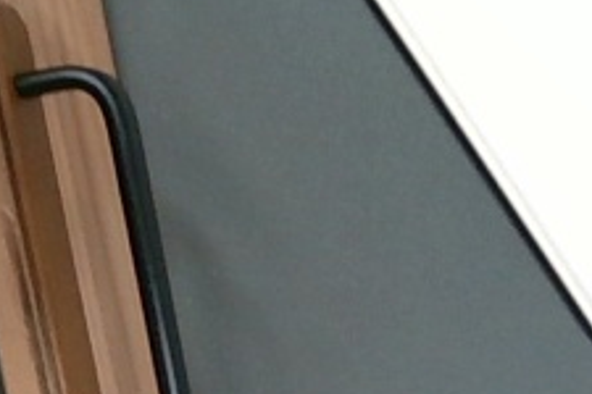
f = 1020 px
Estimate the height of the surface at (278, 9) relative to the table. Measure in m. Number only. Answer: 0.000
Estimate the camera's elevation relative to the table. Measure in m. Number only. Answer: 0.419
